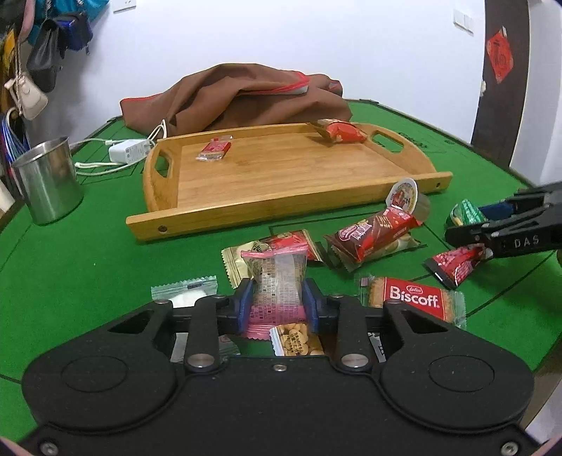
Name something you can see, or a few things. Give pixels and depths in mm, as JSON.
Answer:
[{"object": "wooden tray", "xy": [281, 195], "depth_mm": 233}, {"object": "pink packet", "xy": [277, 280], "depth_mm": 148}]

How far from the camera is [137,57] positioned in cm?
66.6

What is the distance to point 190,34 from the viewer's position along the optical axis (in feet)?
2.22

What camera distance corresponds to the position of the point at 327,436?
3.6cm

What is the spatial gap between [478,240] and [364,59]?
0.96 m

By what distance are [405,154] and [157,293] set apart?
14.07 inches

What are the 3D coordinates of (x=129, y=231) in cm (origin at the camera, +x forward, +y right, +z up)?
(23.1, -15.0, -1.0)

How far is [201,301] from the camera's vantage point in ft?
0.32

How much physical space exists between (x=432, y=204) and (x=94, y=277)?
365 millimetres

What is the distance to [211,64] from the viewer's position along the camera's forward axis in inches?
29.89

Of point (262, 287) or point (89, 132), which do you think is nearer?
point (262, 287)

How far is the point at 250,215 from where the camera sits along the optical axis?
233 mm

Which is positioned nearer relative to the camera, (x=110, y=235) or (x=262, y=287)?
(x=262, y=287)

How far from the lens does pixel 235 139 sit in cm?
42.3

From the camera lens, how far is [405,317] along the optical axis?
0.09 metres

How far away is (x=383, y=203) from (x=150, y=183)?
0.819ft

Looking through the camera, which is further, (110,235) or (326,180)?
(326,180)

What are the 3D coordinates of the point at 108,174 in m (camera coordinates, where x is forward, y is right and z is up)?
(0.352, -0.276, 0.075)
